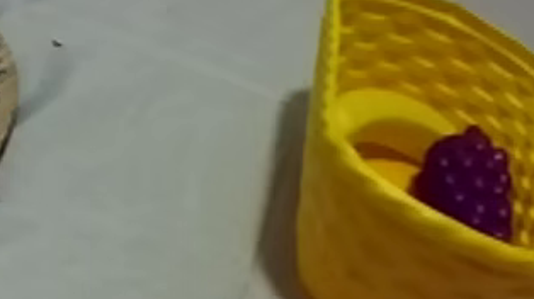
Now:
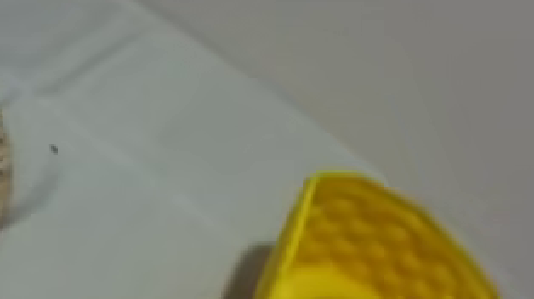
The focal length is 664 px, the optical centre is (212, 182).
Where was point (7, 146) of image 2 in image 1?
[5, 48]
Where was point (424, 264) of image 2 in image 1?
[474, 64]
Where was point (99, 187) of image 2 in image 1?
[113, 68]
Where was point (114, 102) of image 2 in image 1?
out of view
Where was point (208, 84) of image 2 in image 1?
out of view
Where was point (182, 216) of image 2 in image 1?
[209, 78]
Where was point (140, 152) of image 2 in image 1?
[147, 29]
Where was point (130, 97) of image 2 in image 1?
out of view
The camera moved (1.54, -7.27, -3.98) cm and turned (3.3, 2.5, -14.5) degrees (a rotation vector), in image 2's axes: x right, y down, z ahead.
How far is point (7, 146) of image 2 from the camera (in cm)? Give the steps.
In image 1: (5, 48)
Lens distortion: too large to triangulate
Estimated depth ≈ 44.8 cm
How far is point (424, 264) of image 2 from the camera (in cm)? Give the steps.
In image 1: (474, 64)
Lens distortion: too large to triangulate
Estimated depth ≈ 47.6 cm
